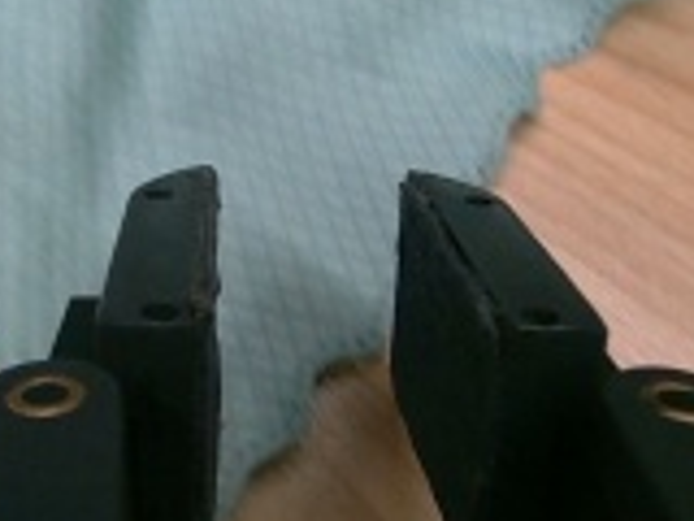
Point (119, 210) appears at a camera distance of 106 millimeters.
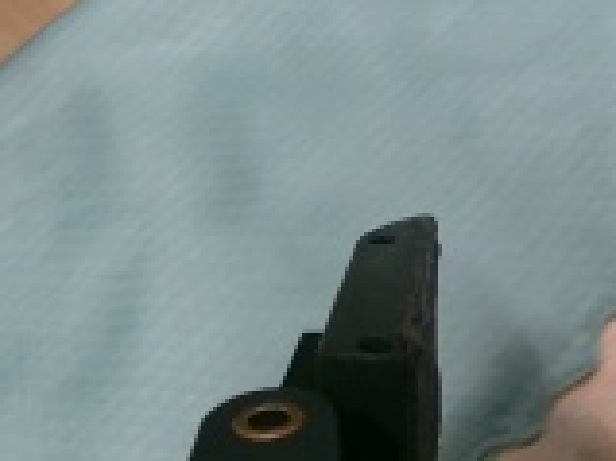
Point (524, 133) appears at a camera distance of 145 millimeters.
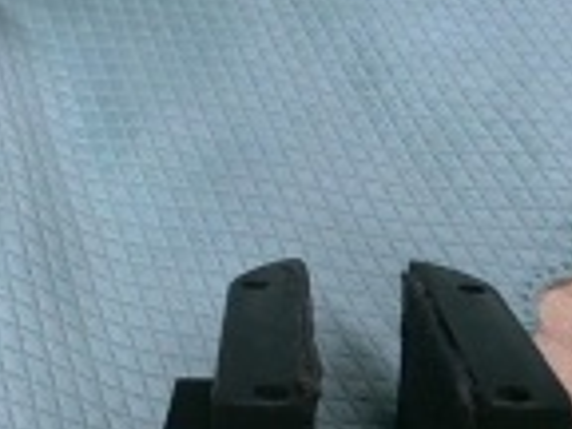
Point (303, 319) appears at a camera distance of 84 millimeters.
